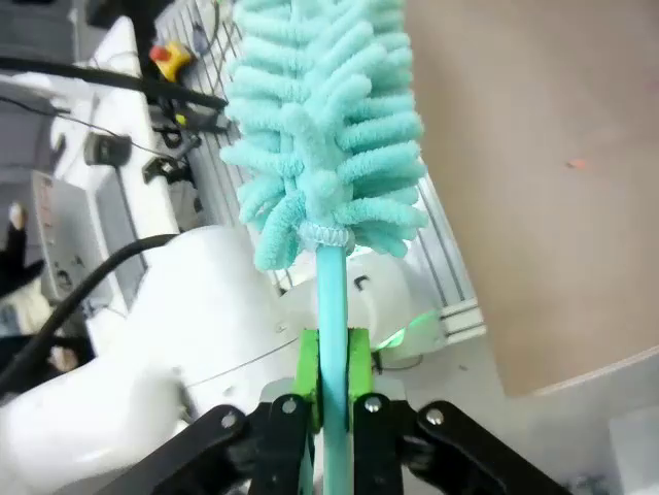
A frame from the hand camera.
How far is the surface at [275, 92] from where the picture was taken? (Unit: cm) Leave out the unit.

11

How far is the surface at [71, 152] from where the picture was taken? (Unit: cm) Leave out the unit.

95

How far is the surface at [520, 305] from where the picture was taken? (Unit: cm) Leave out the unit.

39

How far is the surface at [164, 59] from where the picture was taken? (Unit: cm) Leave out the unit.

76

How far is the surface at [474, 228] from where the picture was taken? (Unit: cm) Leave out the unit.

41

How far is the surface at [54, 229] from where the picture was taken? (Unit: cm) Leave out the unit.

74

